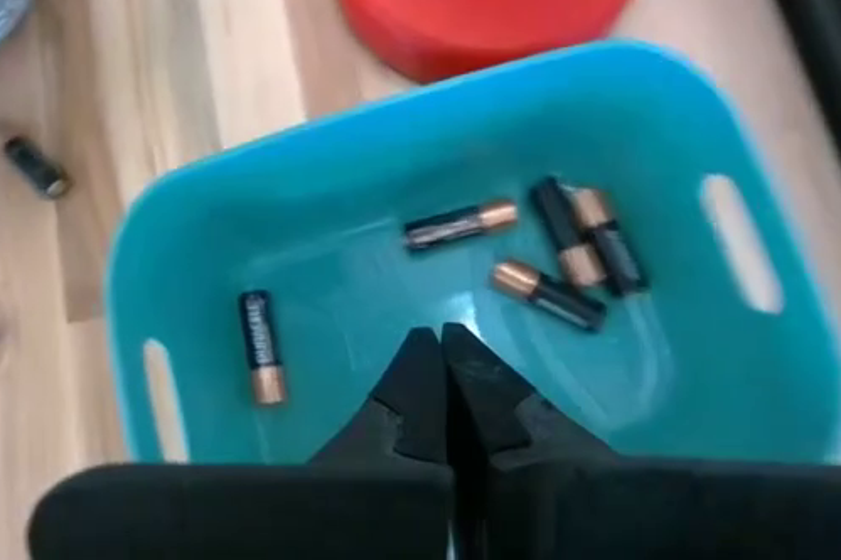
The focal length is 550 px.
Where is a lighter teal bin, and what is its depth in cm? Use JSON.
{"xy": [705, 376], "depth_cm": 20.0}
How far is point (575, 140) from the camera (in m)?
0.226
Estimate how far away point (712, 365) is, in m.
0.198
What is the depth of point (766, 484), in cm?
3.5
